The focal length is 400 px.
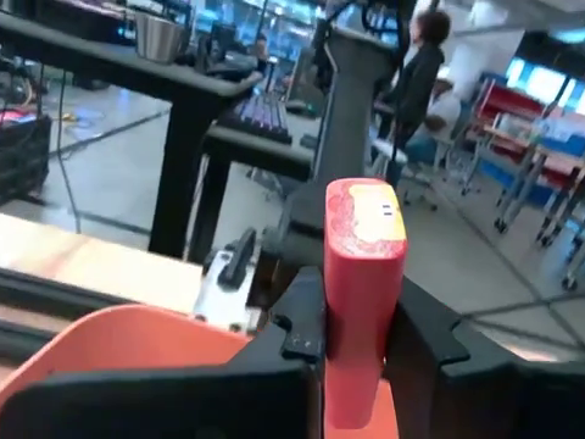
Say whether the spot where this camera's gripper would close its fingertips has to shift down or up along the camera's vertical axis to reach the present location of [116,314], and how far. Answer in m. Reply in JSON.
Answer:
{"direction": "down", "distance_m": 0.034}

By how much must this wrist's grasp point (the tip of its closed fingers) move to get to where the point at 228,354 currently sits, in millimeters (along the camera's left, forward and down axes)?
(56, 134, 62)

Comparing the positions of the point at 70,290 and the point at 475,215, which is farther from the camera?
the point at 475,215

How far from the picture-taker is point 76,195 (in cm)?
223.4

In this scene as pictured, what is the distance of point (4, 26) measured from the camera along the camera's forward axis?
0.741 m

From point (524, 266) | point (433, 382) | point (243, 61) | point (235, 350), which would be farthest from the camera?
point (524, 266)

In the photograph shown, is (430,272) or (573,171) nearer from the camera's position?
(430,272)

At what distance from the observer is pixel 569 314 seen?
2.642 meters

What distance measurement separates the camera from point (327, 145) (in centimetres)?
31.1

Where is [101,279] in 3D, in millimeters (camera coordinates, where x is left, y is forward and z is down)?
(178, 380, 57)

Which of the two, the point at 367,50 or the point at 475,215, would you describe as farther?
the point at 475,215

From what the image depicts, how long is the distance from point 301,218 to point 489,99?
5.354 meters

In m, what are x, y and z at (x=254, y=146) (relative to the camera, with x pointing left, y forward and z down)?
(0.074, 0.782, -0.142)

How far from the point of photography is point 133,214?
222.2 centimetres

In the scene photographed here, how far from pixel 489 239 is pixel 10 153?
11.823 feet

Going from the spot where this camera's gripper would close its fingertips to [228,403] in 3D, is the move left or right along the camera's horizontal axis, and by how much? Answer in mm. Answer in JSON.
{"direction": "left", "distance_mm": 23}

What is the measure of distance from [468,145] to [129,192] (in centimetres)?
408.1

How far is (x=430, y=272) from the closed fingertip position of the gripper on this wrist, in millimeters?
2719

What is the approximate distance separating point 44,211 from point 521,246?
12.407 feet

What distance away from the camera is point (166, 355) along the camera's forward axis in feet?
0.804

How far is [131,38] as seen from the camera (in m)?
0.840

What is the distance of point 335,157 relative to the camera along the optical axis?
303 mm

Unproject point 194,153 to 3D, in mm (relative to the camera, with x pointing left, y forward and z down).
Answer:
(196, 810, -133)

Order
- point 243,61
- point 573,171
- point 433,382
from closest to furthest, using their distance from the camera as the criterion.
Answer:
1. point 433,382
2. point 243,61
3. point 573,171

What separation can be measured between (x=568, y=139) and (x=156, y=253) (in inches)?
145.77

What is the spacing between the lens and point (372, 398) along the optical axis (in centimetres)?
9.8

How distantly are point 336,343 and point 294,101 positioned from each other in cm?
121.1
